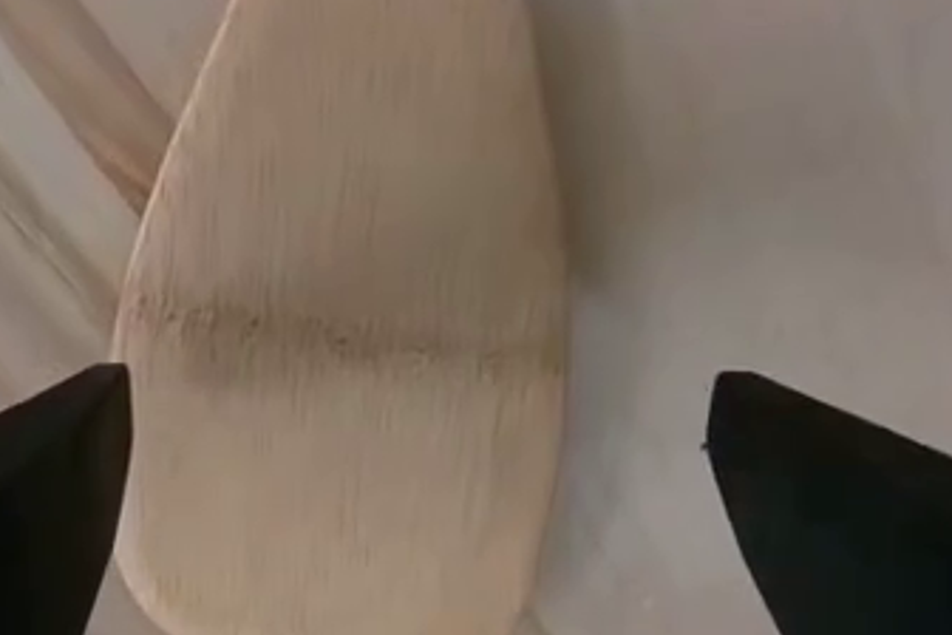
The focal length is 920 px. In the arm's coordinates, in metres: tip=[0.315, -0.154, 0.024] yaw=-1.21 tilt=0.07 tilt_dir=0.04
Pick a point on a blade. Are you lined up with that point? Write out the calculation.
Blade: at (352, 318)
Spot straight below the gripper: (420, 396)
Offset right in the picture ≈ -0.009 m
Offset up in the picture ≈ 0.011 m
Picture right, in the arm's axes = (cos(yaw), sin(yaw)) = (cos(-1.21), sin(-1.21)) = (0.353, -0.936)
Picture up, in the arm's axes = (-sin(yaw), cos(yaw)) = (0.936, 0.353)
Move = offset right * picture right + offset up * picture up = -0.009 * (0.353, -0.936) + 0.011 * (0.936, 0.353) = (0.007, 0.012) m
Goal = tip + move = (0.315, -0.154) + (0.007, 0.012) = (0.322, -0.142) m
Length of the move = sqrt(0.007^2 + 0.012^2) = 0.014 m
Lined up (within 0.02 m)? 0.014 < 0.02, so yes
